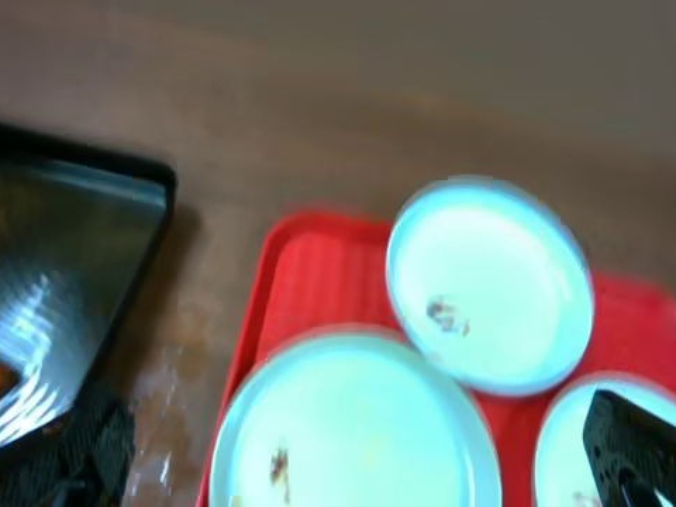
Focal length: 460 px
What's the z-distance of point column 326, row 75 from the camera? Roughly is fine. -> 54 cm.
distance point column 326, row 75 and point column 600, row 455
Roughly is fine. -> 53 cm.
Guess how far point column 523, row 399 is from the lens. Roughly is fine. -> 35 cm.
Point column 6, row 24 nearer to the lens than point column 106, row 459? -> Nope.
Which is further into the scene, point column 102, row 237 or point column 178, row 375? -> Point column 102, row 237.
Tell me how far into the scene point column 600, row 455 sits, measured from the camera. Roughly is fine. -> 9 cm.
